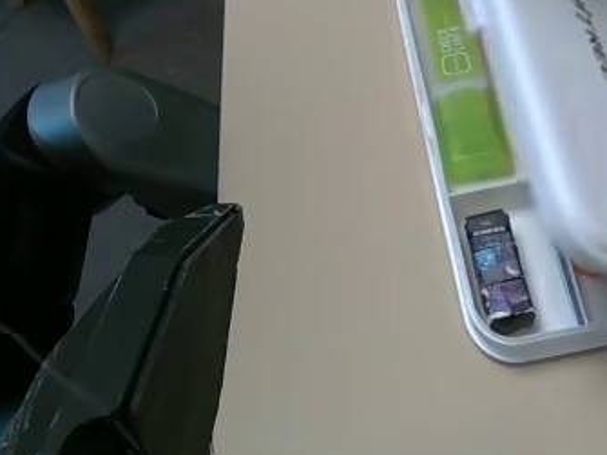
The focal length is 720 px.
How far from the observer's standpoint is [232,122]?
1.062 ft

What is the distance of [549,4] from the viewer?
0.774ft

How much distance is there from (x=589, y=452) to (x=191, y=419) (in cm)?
16.9

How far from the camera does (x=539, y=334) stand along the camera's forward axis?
23.8 cm

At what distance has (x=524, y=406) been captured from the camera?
23.4 centimetres

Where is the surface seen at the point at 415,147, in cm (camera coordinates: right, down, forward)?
(4.7, -3.3, 29.4)

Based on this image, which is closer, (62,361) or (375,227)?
(62,361)

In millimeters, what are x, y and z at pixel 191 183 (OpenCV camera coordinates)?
(-80, -32, 532)

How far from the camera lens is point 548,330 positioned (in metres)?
0.241

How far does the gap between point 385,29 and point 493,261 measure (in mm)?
132

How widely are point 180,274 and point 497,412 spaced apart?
168 mm

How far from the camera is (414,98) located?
306mm

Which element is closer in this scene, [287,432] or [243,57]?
[287,432]

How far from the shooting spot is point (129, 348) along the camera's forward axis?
0.289 feet

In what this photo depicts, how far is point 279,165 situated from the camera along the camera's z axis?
0.305 meters

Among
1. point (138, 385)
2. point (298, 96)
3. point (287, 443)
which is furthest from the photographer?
point (298, 96)

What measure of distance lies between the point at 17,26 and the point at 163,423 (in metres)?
1.583

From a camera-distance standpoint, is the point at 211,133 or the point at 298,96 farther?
the point at 211,133

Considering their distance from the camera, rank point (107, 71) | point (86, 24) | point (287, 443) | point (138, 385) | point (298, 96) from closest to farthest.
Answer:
point (138, 385), point (287, 443), point (298, 96), point (107, 71), point (86, 24)

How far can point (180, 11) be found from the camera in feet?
4.645

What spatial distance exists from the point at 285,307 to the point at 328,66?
11.7 centimetres

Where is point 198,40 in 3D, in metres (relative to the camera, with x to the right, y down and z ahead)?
(-0.196, -0.355, 1.366)

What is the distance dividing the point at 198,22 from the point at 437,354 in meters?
1.247
